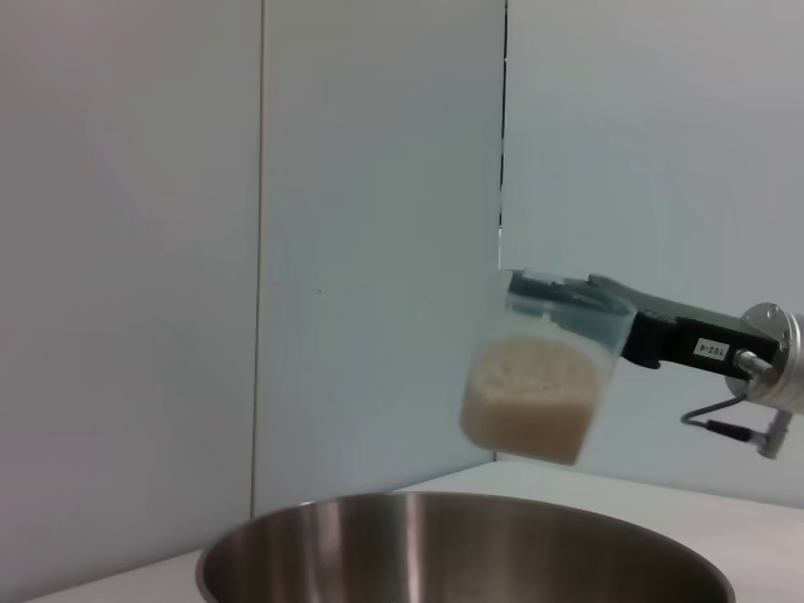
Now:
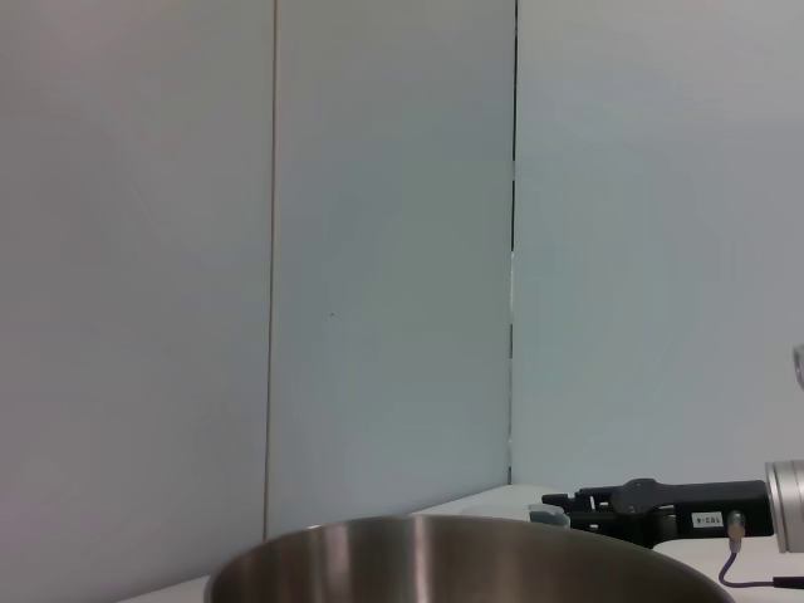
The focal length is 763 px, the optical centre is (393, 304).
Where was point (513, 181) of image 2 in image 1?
[501, 157]
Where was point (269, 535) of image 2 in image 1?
[257, 512]
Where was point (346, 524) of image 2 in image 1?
[337, 501]
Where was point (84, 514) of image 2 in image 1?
[70, 490]
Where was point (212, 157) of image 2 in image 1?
[200, 129]
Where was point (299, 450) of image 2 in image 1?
[287, 427]
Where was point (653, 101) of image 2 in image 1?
[645, 78]
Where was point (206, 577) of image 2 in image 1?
[198, 552]
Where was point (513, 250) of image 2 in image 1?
[502, 228]
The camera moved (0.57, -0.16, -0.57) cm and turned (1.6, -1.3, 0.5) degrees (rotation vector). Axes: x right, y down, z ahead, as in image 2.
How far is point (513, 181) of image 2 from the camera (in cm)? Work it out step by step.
In image 1: (501, 157)
Lens distortion: small
With the camera's turn undone = (501, 157) rotated by (-1.6, 1.3, -0.5) degrees = (517, 178)
Shift in x = 517 - 513 = 4 px, too small to triangulate
Depth ~ 95.7 cm
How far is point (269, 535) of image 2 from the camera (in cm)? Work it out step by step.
In image 1: (257, 512)
Lens distortion: small
With the camera's turn undone = (257, 512) rotated by (-1.6, 1.3, -0.5) degrees = (276, 535)
Shift in x = 276 - 269 = 7 px, too small to triangulate
Depth ~ 64.7 cm
